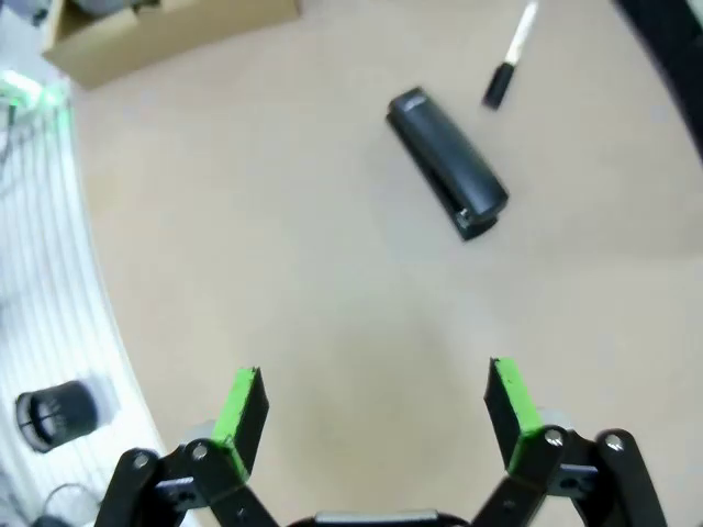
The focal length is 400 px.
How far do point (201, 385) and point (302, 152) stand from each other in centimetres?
20.8

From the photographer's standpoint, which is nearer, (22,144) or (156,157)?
(156,157)

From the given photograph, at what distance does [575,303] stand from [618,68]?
249 millimetres

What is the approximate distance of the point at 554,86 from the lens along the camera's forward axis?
307mm

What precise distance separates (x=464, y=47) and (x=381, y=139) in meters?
0.123

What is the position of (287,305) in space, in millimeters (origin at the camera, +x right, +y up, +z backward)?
(-50, -27, -305)

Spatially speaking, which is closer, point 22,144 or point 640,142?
point 640,142

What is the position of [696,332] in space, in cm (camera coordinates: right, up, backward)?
(33.9, -6.0, -28.5)

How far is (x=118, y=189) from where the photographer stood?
12.61 inches

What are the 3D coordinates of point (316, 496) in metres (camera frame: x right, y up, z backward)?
(-0.029, -0.185, -0.293)

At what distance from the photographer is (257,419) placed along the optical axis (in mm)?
129

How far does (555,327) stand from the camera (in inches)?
11.57

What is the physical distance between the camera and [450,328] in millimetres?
298

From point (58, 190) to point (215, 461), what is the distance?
22.76 inches

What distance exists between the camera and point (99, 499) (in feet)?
1.346

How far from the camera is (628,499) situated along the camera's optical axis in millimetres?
63

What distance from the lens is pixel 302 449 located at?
29.6cm

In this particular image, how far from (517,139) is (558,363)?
189mm

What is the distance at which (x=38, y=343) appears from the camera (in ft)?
1.502

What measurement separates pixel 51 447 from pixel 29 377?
6.37 inches

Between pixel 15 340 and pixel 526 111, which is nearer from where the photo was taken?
pixel 526 111
